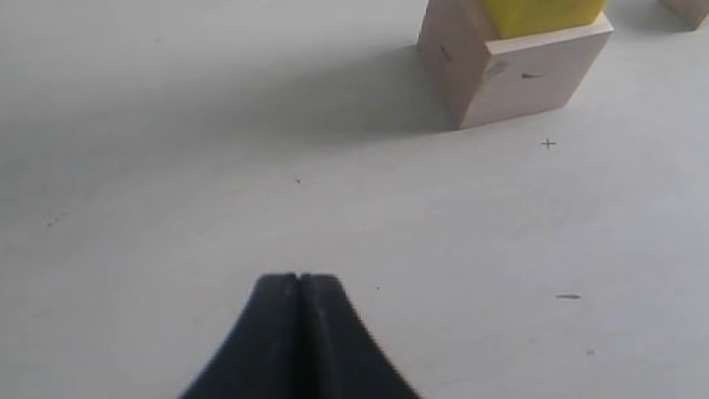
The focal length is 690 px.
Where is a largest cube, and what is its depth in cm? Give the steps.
Pixel: (493, 79)
Opposite edges: (420, 34), (576, 85)
Apparent span = √((576 − 420)² + (85 − 34)²) = 164 px
Real span ≈ 10.8 cm
Distance from the camera = focal length × real span / apparent span = 690 × 10.8 / 164 = 45.4 cm
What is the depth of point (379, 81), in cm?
48.6
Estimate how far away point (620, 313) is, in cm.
39.9
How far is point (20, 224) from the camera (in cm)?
41.9
